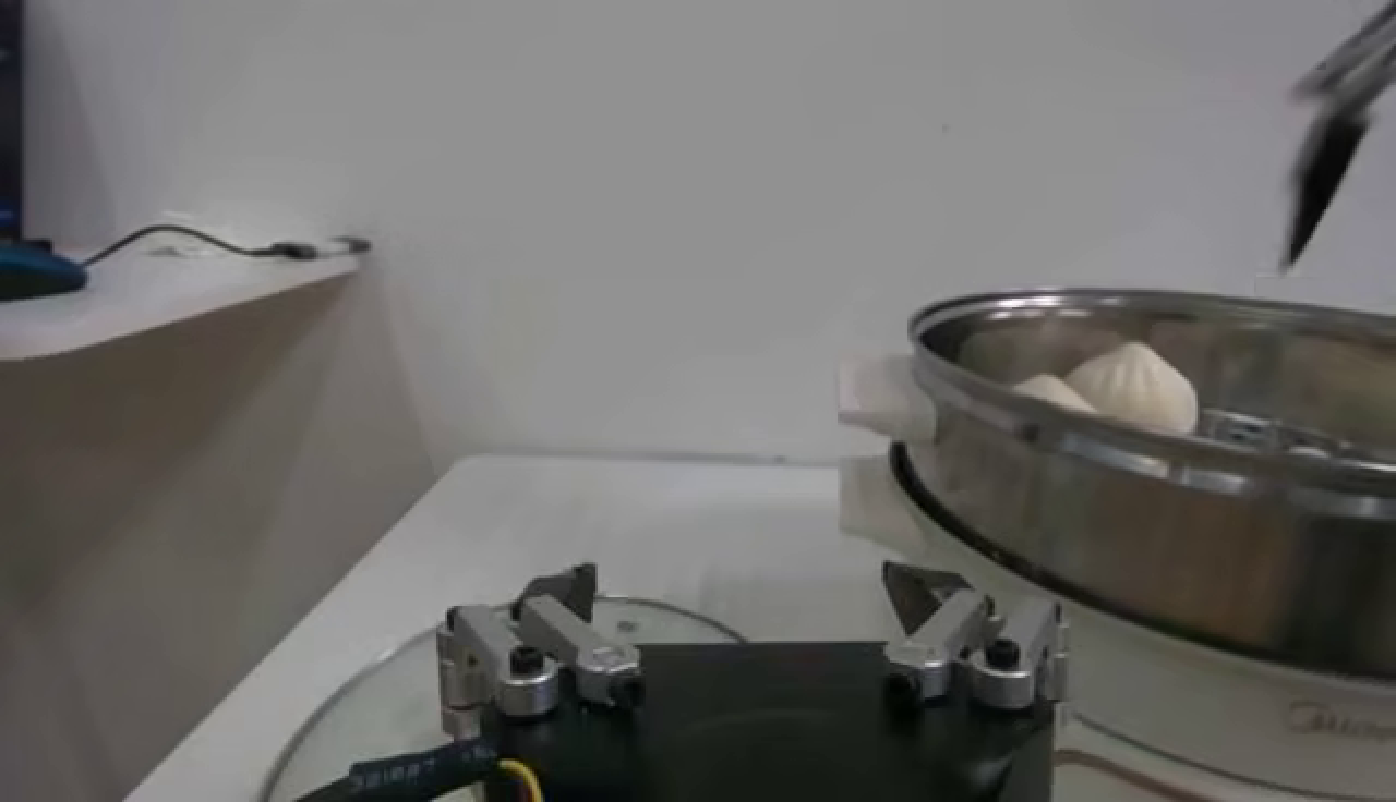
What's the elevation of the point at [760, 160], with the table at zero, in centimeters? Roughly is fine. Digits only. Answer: 29
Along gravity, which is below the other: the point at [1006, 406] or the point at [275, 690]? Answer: point at [275, 690]
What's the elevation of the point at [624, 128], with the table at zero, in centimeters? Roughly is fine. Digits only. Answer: 32
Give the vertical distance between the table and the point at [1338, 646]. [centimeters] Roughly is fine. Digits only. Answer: 16
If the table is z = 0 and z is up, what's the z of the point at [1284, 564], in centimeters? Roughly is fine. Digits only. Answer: 18
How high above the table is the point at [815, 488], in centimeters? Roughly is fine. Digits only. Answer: 0
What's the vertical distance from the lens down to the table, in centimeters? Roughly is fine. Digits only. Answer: 31
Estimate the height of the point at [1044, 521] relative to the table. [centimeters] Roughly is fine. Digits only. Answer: 17
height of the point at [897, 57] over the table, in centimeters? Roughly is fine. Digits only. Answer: 38
